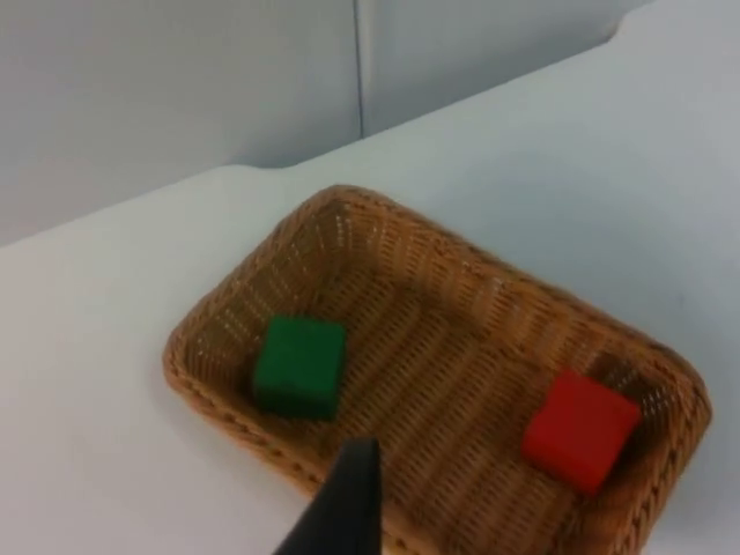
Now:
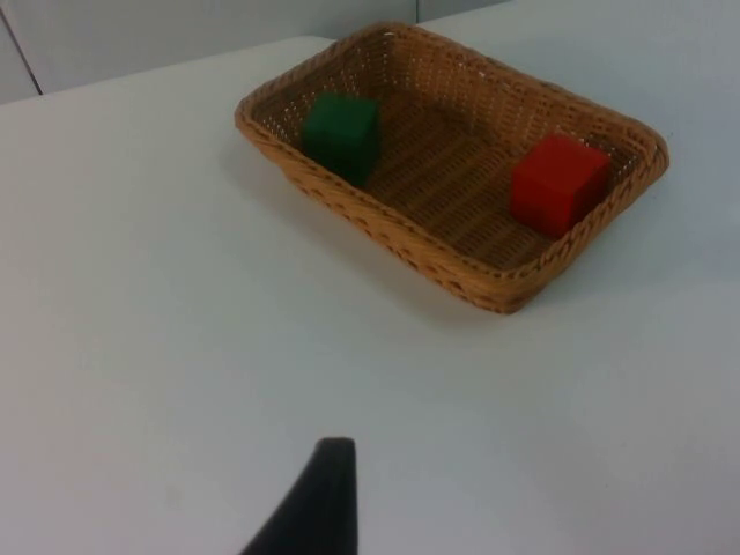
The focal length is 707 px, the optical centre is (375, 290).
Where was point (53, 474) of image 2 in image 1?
out of view
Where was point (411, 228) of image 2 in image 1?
[415, 552]
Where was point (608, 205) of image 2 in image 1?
[652, 490]
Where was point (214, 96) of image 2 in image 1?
[127, 271]
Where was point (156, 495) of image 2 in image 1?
out of view
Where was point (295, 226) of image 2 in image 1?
[255, 482]
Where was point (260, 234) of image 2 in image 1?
[212, 501]
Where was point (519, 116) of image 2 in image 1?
[514, 316]
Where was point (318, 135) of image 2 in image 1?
[276, 387]
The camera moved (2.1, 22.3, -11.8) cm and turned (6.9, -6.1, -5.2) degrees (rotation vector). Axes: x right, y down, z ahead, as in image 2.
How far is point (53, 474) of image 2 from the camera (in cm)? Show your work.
In image 1: out of view, so can't triangulate
Depth ≈ 43.3 cm
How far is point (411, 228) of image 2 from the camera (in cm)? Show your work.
In image 1: (415, 552)
Lens distortion: small
Corrected for the turn = (415, 552) rotated by (-6.9, 6.1, 5.2) degrees = (466, 664)
Disparity in y = 664 - 228 = 436 px
Pixels from centre = 664 - 290 = 374 px
Depth = (focal length * move down - pixels from centre * move ahead) / disparity = (707 * 22.3 - 374 * (-11.8)) / 436 = (15766.1 - (-4413.2)) / 436 = 20179.3 / 436 = 46.3 cm
